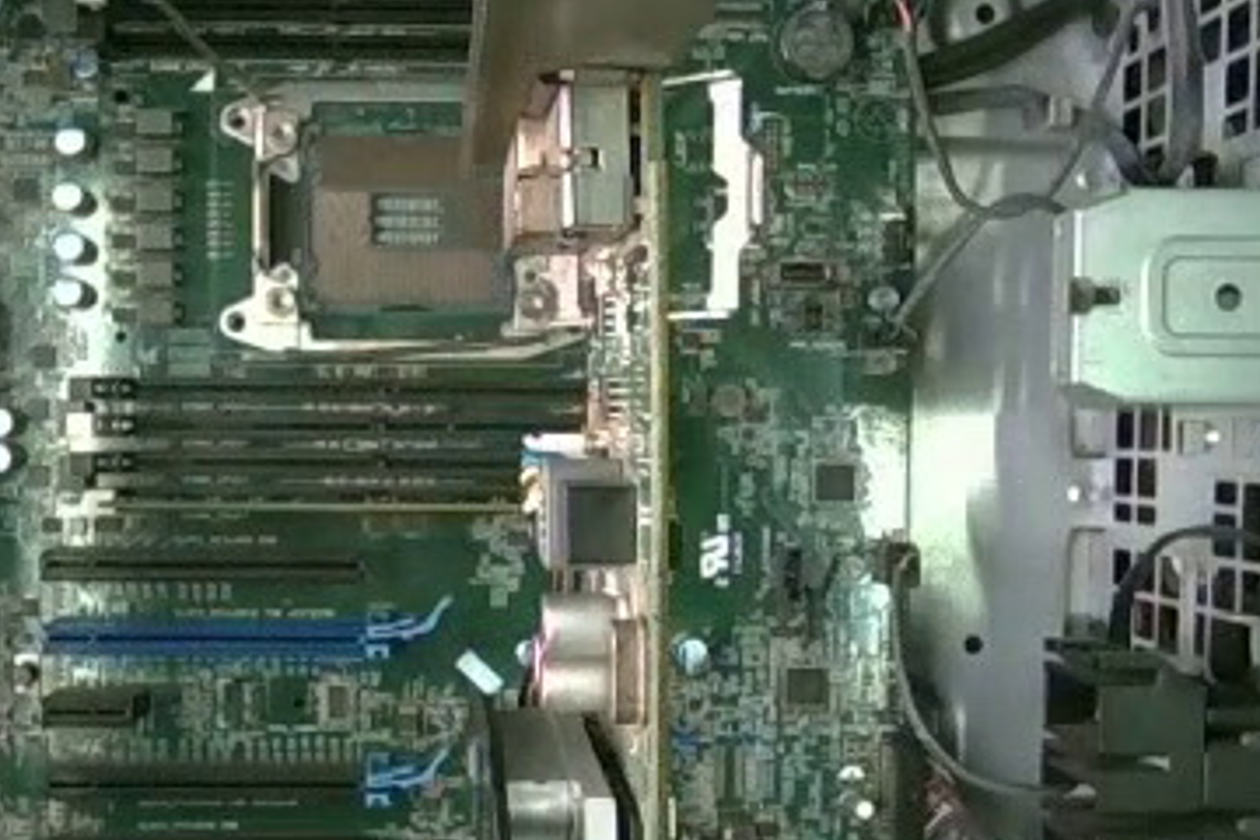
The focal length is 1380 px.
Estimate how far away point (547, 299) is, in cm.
37.8
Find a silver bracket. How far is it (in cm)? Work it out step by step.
Position in the image: (1202, 295)
Edge pixels: (1249, 190), (1249, 400)
Size in the image = 400 - 190 = 210 px
True size ≈ 4.8 cm
Distance from the camera = focal length · true size / size in the image = 1380 · 4.8 / 210 = 31.5 cm
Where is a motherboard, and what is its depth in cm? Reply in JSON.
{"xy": [285, 421], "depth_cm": 38.3}
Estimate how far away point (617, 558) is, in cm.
14.1
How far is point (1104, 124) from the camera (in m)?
0.393
